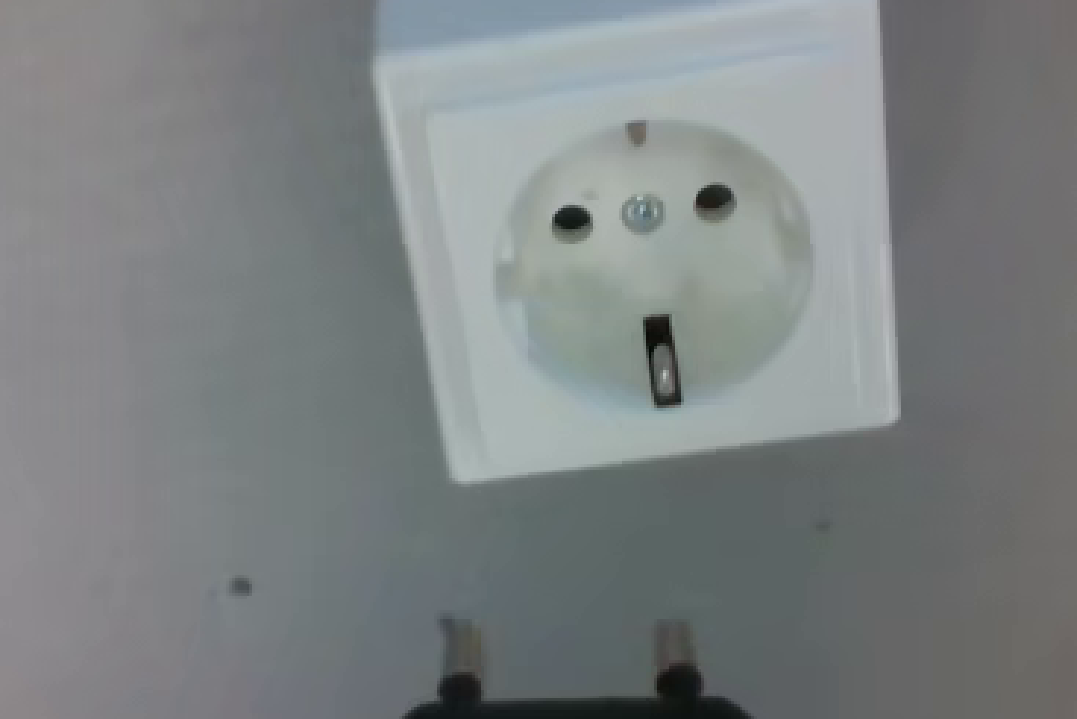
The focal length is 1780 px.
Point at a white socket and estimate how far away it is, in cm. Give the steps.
Location: (629, 98)
Edge pixels: (403, 219), (882, 146)
Size in the image = sqrt((882 - 403)**2 + (219 - 146)**2) = 485 px
Physical size ~ 5.9 cm
Depth = focal length * physical size / size in the image = 1780 * 5.9 / 485 = 21.7 cm
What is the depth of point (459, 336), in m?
0.226
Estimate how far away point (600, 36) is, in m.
0.210
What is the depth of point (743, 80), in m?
0.210
